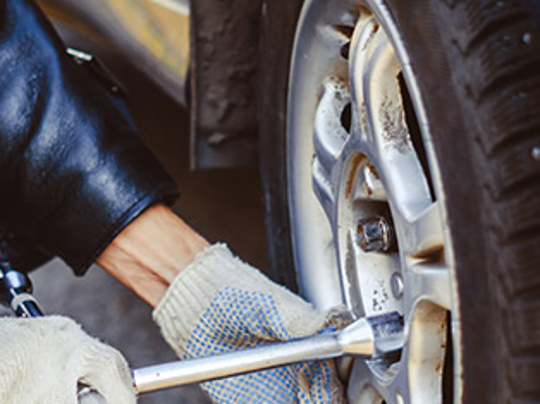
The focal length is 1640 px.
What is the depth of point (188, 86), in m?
1.274
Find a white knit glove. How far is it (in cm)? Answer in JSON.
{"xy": [270, 396], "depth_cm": 116.8}
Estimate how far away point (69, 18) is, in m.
1.428
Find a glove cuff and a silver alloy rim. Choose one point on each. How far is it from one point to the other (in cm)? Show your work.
Glove cuff: at (193, 294), depth ≈ 117.1 cm
Silver alloy rim: at (375, 246), depth ≈ 111.1 cm
Offset in the image plane ≈ 13.1 cm
Depth offset = 117.1 − 111.1 = 6.0 cm
Straight-line distance = √(offset in the image plane² + depth offset²) = √(13.1² + 6.0²) = 14.4 cm
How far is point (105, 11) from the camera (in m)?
1.365
